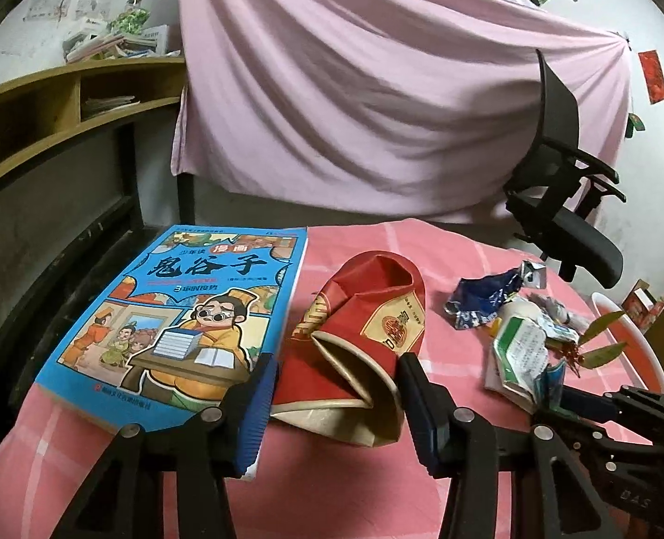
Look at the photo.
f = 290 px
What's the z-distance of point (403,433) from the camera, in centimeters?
Approx. 12.3 centimeters.
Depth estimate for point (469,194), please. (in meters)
Approx. 0.963 meters.
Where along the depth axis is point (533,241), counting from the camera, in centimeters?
Approx. 64.8 centimeters.
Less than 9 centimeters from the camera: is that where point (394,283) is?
No.
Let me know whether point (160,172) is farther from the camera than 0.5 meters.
Yes.
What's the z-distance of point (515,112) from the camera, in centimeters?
Approx. 75.8 centimeters.
